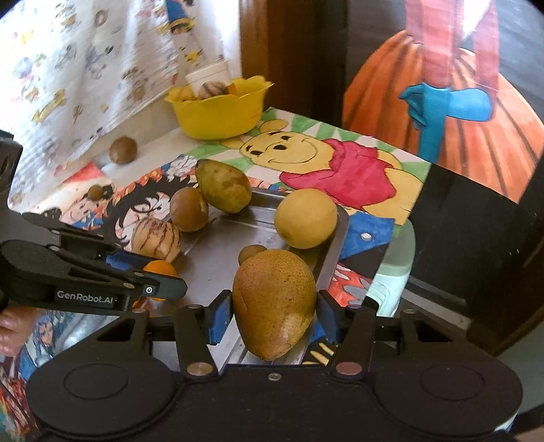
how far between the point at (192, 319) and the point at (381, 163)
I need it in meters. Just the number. 0.396
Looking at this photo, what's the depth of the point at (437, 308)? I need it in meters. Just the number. 0.831
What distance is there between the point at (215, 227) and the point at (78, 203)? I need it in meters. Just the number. 0.273
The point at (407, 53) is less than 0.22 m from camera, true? No
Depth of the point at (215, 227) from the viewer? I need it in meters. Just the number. 0.282
